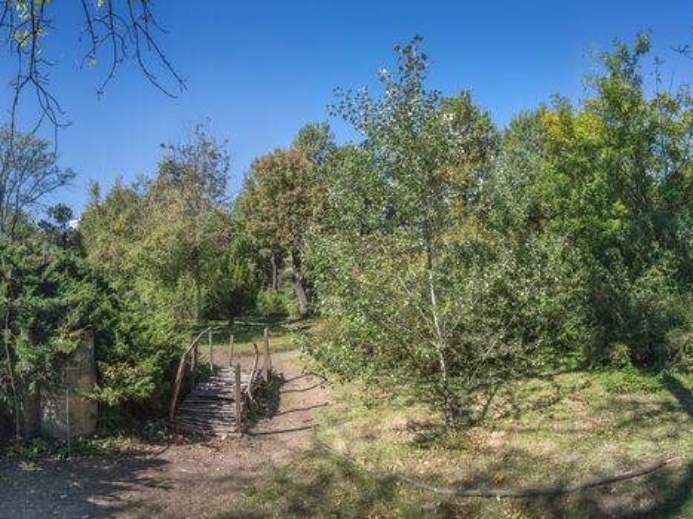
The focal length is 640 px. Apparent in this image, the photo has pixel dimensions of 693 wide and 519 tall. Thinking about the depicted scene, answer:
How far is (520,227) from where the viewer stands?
13329 millimetres

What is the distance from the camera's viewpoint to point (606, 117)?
20632 mm

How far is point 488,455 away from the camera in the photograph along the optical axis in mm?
9002

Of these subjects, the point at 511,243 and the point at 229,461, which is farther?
the point at 511,243

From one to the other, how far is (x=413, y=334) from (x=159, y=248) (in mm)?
14912

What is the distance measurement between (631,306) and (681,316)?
95cm

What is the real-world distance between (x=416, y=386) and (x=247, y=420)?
344 cm

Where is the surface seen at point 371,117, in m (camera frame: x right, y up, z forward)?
(0.38, 2.16, 9.77)

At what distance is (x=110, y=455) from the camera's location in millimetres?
9968

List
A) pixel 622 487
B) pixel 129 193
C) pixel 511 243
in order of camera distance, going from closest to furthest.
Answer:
pixel 622 487 → pixel 511 243 → pixel 129 193

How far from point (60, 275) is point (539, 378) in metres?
9.32

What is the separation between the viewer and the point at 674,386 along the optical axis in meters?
11.1

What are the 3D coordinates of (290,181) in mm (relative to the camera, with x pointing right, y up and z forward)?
(-2591, 3581, 29473)

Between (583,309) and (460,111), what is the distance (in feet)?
51.5

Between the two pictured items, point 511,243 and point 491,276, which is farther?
point 511,243

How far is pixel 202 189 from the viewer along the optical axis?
2703 cm

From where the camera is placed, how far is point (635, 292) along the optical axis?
12.9m

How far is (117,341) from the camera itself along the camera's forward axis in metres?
10.8

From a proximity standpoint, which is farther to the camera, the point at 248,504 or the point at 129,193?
the point at 129,193

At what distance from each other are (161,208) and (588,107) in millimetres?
16210

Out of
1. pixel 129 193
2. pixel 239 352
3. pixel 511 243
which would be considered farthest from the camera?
pixel 129 193

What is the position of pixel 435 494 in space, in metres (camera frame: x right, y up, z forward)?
(1.12, -2.96, 8.08)

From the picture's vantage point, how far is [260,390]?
14.1 m
